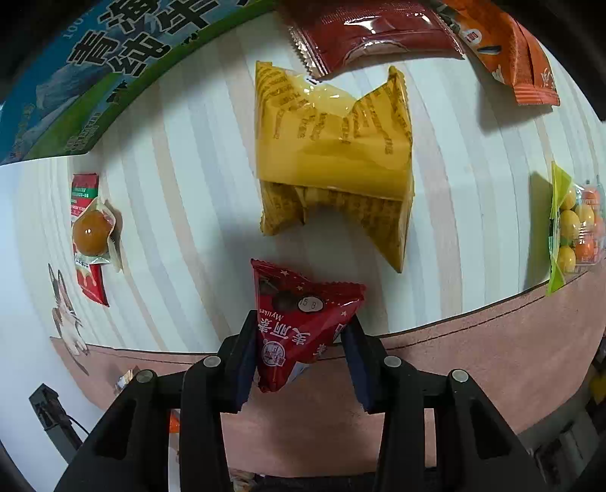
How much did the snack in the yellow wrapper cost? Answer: Can't tell from the photo.
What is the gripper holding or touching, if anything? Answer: A small red snack packet.
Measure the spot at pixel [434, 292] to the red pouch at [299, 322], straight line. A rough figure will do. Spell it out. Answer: Three inches
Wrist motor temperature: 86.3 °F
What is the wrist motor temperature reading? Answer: The wrist motor temperature reads 86.3 °F.
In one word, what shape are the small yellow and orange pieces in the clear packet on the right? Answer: Round
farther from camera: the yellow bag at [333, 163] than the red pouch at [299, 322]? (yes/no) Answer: No
